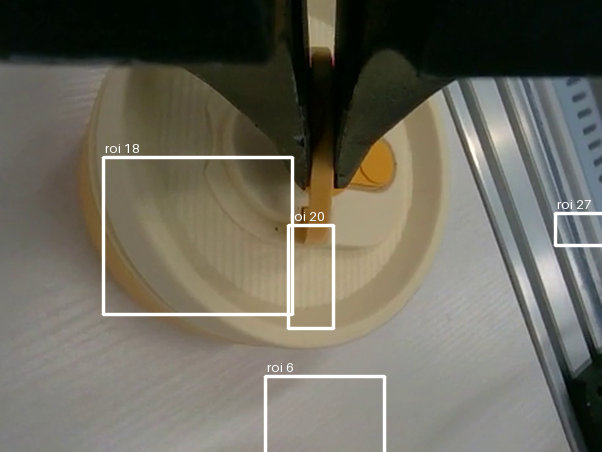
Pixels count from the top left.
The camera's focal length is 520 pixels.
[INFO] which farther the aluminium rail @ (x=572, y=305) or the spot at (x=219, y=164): the aluminium rail @ (x=572, y=305)
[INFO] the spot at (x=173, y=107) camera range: 138mm
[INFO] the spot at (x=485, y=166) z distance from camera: 290mm
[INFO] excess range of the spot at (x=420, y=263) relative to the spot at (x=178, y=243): 38mm
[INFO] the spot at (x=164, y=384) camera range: 189mm
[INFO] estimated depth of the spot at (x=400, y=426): 239mm
